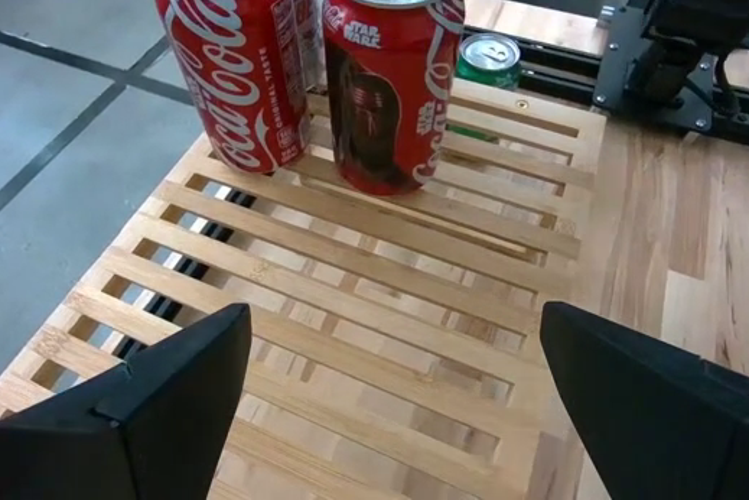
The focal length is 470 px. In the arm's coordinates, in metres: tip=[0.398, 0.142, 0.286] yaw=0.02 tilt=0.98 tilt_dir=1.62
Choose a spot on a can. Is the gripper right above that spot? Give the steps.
Can: pixel (391, 18)
Where the gripper would land: (393, 449)
Error right in the image ≈ 0.004 m
Error up in the image ≈ 0.147 m
Image right, in the arm's axes = (cos(yaw), sin(yaw)) = (cos(0.02), sin(0.02)) = (1.000, 0.020)
Image up, in the arm's axes = (-sin(yaw), cos(yaw)) = (-0.020, 1.000)
Move = error right × image right + error up × image up = 0.004 × (1.000, 0.020) + 0.147 × (-0.020, 1.000) = (0.001, 0.147) m
New position = tip + move = (0.398, 0.142) + (0.001, 0.147) = (0.399, 0.289) m
Distance to move = √(0.001² + 0.147²) = 0.147 m
Lined up (within 0.02 m)? 0.147 ≥ 0.02, so no
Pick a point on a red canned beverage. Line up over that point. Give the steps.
Red canned beverage: pixel (228, 16)
Where the gripper would land: (393, 449)
Error right in the image ≈ -0.072 m
Error up in the image ≈ 0.166 m
Image right, in the arm's axes = (cos(yaw), sin(yaw)) = (cos(0.02), sin(0.02)) = (1.000, 0.020)
Image up, in the arm's axes = (-sin(yaw), cos(yaw)) = (-0.020, 1.000)
Move = error right × image right + error up × image up = -0.072 × (1.000, 0.020) + 0.166 × (-0.020, 1.000) = (-0.075, 0.165) m
New position = tip + move = (0.398, 0.142) + (-0.075, 0.165) = (0.323, 0.307) m
Distance to move = √((-0.075)² + 0.165²) = 0.181 m
Already lined up (within 0.02 m)? 0.181 ≥ 0.02, so no
